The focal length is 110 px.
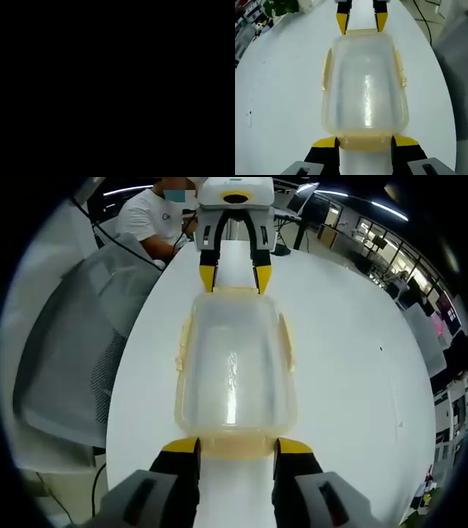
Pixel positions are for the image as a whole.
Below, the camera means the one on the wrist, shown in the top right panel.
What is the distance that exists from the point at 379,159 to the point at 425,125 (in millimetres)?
106

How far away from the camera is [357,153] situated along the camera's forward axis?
6.54 inches

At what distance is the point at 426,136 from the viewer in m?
0.15

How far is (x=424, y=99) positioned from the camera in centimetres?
18.2

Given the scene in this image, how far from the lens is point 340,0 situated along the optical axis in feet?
0.48

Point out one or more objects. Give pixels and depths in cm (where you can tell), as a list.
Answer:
- white bench (274,96): 25.1 cm
- yellow latch (365,143): 11.1 cm
- clear plastic food container (364,92)

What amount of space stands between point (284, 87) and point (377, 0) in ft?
0.97

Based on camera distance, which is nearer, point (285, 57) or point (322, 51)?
point (322, 51)

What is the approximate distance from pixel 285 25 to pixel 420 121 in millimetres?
706

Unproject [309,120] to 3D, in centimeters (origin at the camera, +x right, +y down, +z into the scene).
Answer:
(-8.8, 6.7, 20.7)

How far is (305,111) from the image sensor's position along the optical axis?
8.54 inches

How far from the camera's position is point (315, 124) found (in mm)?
202

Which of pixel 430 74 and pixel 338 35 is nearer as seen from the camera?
pixel 430 74

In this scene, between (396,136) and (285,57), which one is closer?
(396,136)

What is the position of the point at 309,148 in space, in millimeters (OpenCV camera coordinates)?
(-89, 122, 183)

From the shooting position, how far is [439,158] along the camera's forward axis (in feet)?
0.41

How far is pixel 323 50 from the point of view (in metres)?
0.28

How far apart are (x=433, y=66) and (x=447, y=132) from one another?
162mm
